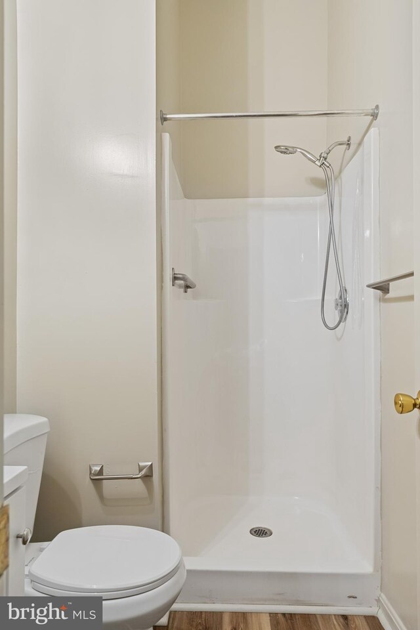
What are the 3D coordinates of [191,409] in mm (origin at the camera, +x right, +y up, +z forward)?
(-92, -486, 2381)

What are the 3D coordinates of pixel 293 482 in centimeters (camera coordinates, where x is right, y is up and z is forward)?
(46, -92, 255)

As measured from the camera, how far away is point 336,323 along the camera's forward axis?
2402mm

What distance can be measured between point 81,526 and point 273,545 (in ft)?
2.77

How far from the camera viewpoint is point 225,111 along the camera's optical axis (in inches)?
105

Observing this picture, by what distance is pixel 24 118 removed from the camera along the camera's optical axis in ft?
5.74

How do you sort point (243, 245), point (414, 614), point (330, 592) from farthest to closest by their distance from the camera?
1. point (243, 245)
2. point (330, 592)
3. point (414, 614)

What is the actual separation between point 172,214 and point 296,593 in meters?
1.53

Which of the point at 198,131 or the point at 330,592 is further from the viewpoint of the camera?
the point at 198,131

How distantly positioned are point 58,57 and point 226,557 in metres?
2.06

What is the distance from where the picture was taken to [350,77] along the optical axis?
2117mm

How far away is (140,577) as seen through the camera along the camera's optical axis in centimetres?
122

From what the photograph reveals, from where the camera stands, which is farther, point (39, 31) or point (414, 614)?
point (39, 31)

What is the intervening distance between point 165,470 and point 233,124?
194 centimetres

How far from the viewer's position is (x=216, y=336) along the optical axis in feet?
8.50

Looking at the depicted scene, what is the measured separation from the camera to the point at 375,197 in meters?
1.78

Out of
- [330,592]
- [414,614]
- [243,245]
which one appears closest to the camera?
[414,614]

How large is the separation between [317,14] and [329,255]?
1411 millimetres

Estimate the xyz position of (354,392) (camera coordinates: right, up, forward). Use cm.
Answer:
(63, -34, 203)

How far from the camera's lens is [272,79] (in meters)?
2.66

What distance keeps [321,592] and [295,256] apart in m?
1.61

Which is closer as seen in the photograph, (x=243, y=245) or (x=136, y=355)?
(x=136, y=355)

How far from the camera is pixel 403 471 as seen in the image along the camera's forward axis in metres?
1.51
